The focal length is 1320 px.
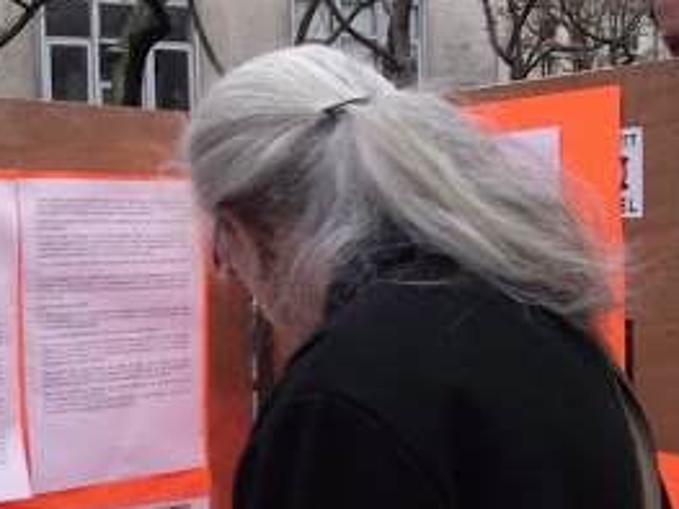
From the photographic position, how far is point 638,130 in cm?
227

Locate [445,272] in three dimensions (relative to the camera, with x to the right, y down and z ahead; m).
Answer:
(0.10, 0.02, 1.23)

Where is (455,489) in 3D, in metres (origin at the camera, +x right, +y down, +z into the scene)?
(0.10, 0.20, 1.10)

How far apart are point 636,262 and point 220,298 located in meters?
0.82

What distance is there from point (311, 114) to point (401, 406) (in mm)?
401

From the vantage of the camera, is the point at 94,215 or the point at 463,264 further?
the point at 94,215

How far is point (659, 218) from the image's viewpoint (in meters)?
2.24

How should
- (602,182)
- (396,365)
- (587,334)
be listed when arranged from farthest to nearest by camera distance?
(602,182), (587,334), (396,365)

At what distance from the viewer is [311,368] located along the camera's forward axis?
113 centimetres

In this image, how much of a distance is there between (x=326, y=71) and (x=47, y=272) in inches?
41.9

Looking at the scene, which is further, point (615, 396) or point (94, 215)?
point (94, 215)

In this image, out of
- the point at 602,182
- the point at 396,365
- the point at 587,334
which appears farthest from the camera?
the point at 602,182

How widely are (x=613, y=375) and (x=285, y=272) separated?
36 cm

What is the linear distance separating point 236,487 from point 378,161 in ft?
1.13

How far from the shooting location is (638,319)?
227 centimetres

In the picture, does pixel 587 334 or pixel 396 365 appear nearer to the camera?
pixel 396 365

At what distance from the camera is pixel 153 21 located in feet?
40.1

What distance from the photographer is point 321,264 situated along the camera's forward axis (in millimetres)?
1299

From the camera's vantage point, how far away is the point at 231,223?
58.0 inches

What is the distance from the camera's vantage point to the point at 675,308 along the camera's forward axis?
7.29 ft

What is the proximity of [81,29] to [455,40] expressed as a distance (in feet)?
26.5

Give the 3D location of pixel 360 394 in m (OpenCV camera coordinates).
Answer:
(0.02, 0.12, 1.10)

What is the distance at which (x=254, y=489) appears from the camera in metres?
1.16
